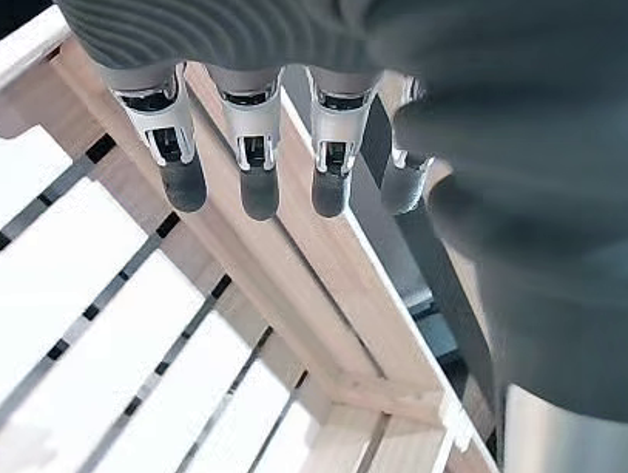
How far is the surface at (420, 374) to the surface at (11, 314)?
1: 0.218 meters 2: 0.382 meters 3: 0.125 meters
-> 2
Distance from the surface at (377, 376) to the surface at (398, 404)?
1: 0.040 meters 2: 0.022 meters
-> 1
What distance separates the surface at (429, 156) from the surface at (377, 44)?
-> 0.017 meters
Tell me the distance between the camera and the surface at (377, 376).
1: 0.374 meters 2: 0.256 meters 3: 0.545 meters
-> 3
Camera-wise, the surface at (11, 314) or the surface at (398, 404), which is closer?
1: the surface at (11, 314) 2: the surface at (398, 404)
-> 1
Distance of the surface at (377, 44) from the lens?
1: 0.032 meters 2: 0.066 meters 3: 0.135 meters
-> 2
